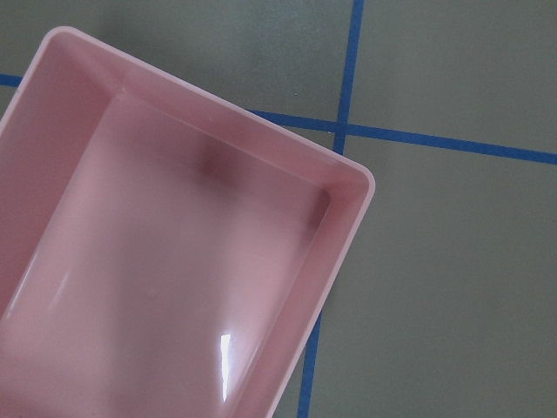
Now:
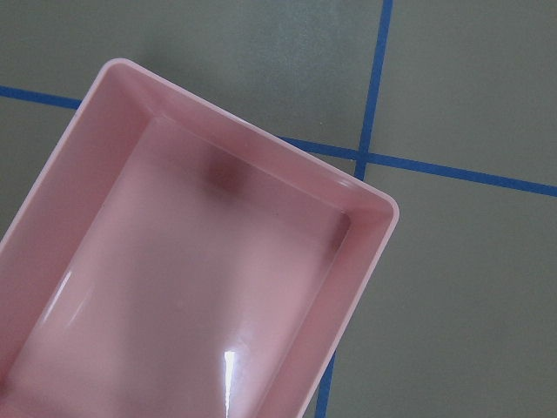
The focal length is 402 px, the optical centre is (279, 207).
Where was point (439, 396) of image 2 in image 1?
[428, 376]
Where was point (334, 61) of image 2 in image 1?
[308, 26]
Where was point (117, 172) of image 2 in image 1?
[79, 155]
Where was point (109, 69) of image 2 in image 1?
[52, 39]
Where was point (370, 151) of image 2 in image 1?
[349, 122]
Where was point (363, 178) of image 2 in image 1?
[342, 151]
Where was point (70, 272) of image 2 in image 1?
[34, 263]
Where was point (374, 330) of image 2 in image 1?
[359, 310]
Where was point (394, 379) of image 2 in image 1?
[382, 360]
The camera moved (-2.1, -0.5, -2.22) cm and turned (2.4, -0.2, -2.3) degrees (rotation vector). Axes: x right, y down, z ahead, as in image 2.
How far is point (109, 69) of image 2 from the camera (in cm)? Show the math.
In image 1: (52, 39)
Lens distortion: small
Corrected for the turn = (52, 39) rotated by (-2.4, 0.2, 2.3) degrees = (64, 50)
Parallax in x = 64 − 109 = -45 px
Pixels from centre = 64 − 279 = -215 px
Depth = (focal length × move right − pixels from centre × move ahead) / parallax = (402 × (-2.1) − (-215) × (-2.22)) / (-45) = (-844.2 − 477.3) / (-45) = -1321.5 / (-45) = 29.4 cm
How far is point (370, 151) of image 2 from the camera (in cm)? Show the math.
In image 1: (349, 122)
Lens distortion: small
Corrected for the turn = (349, 122) rotated by (-2.4, 0.2, 2.3) degrees = (353, 142)
Parallax in x = 353 − 370 = -17 px
Pixels from centre = 353 − 279 = 74 px
Depth = (focal length × move right − pixels from centre × move ahead) / parallax = (402 × (-2.1) − 74 × (-2.22)) / (-17) = (-844.2 − (-164.28)) / (-17) = -679.92 / (-17) = 40.0 cm
